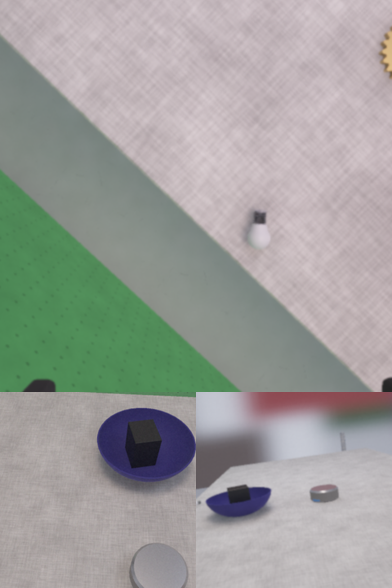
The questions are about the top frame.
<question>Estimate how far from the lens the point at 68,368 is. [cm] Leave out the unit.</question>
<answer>64.9</answer>
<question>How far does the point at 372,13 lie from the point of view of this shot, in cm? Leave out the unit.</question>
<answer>39.8</answer>
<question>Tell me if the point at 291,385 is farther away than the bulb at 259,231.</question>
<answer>Yes.</answer>
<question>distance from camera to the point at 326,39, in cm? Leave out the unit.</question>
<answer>39.9</answer>
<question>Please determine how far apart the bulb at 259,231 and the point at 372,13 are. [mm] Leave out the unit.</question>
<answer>214</answer>
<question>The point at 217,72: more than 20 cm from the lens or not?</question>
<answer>Yes.</answer>
